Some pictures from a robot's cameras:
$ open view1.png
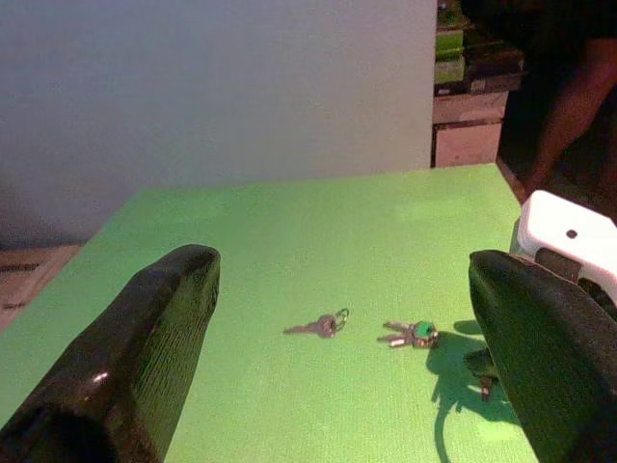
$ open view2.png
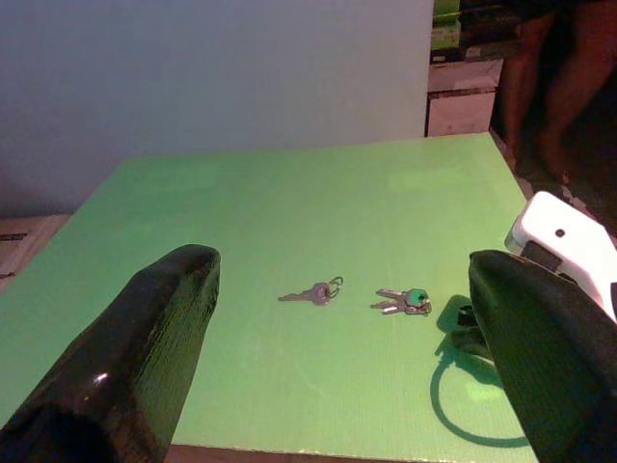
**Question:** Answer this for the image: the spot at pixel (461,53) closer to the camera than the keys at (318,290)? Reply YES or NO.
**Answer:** NO

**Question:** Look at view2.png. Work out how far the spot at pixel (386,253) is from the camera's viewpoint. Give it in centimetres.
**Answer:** 41.5 centimetres

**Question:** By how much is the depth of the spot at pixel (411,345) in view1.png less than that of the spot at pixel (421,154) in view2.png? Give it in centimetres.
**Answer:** 21.2 centimetres

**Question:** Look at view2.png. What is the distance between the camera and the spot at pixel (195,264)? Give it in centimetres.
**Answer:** 8.6 centimetres

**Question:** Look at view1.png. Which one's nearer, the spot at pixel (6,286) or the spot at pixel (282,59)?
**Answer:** the spot at pixel (282,59)

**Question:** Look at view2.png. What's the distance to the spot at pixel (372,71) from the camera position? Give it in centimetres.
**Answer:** 53.2 centimetres

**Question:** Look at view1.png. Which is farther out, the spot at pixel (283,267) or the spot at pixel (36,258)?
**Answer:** the spot at pixel (36,258)

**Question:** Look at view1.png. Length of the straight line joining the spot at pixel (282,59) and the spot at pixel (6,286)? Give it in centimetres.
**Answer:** 56.9 centimetres

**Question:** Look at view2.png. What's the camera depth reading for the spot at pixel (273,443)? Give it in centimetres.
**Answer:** 28.3 centimetres

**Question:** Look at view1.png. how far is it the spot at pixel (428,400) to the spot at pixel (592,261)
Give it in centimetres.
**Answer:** 16.5 centimetres

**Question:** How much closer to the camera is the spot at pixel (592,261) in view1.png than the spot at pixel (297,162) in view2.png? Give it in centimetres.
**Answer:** 37.5 centimetres

